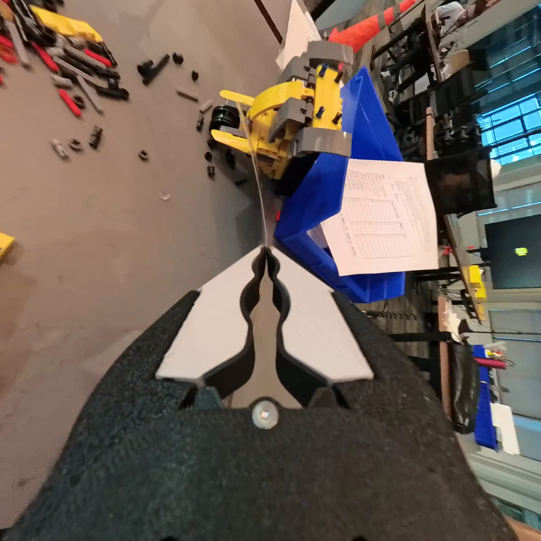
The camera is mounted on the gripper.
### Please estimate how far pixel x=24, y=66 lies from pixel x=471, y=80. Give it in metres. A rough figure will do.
Looks like 4.22 m.

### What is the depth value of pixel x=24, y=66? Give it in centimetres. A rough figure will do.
Its depth is about 15 cm.

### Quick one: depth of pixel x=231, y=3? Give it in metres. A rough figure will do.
Around 0.29 m.

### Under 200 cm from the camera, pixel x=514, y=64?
nope

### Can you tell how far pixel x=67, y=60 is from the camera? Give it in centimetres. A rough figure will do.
Approximately 16 cm.

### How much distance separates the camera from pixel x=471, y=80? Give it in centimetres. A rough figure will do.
Its depth is about 272 cm.

